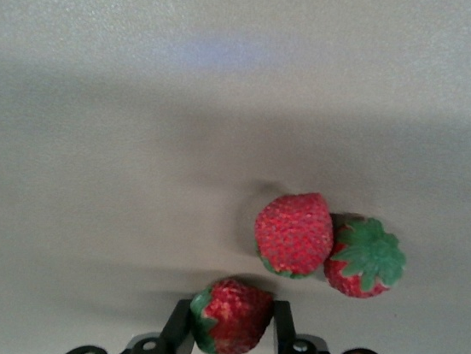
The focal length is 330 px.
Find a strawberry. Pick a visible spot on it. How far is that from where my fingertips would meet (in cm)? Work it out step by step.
Where the fingertips would meet: pixel (235, 320), depth: about 16.4 cm
Strawberry: pixel (293, 226), depth: about 12.0 cm
Ahead = object depth - fingertip depth = 12.0 - 16.4 = -4.4 cm
Right of the fingertips: about 2.4 cm
Down from the fingertips: about -5.0 cm
Distance = sqrt(ahead^2 + right^2 + down^2) = sqrt((-4.4)^2 + 2.4^2 + (-5.0)^2) = 7.1 cm
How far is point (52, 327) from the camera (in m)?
0.163
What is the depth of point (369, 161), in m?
0.133
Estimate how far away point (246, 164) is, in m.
0.134
